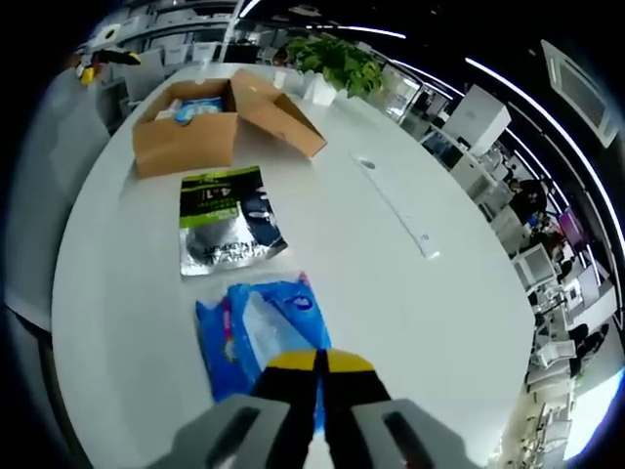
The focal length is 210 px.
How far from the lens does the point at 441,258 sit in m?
0.343

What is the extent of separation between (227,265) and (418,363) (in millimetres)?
248

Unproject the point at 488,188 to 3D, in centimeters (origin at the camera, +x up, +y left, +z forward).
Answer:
(98.5, -259.4, 228.7)

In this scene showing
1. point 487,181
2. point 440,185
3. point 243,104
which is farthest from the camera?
point 487,181

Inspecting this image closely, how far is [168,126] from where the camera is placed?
17.0cm

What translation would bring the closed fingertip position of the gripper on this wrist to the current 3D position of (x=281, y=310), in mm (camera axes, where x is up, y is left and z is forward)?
(15, 38, 9)

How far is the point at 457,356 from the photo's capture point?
0.757ft

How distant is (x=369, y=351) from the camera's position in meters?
0.197

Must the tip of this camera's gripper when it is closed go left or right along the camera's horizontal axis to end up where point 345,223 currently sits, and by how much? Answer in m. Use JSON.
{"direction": "right", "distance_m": 0.023}

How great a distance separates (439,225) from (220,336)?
0.466 meters

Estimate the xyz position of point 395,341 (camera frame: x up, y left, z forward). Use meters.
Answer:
(-0.105, -0.086, 0.214)

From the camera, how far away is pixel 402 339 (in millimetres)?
218

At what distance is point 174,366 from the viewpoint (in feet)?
0.400

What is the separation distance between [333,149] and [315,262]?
0.306 metres

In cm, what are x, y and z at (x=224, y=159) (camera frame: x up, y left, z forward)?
(13.8, 14.5, 26.2)

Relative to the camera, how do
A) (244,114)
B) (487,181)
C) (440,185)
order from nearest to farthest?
(244,114)
(440,185)
(487,181)

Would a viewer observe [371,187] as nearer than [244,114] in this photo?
No

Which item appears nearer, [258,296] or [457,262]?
[258,296]

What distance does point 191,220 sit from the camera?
20.3 cm

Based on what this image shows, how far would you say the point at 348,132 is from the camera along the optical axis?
20.95 inches

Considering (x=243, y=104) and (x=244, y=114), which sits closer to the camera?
(x=244, y=114)

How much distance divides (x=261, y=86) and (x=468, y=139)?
554.1cm

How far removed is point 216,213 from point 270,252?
0.085 metres

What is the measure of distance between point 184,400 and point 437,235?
479mm

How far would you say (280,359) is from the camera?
0.093 metres

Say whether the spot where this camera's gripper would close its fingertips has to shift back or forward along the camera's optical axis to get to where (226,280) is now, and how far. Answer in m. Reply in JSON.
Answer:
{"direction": "forward", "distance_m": 0.058}

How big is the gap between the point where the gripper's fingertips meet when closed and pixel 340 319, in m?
0.082
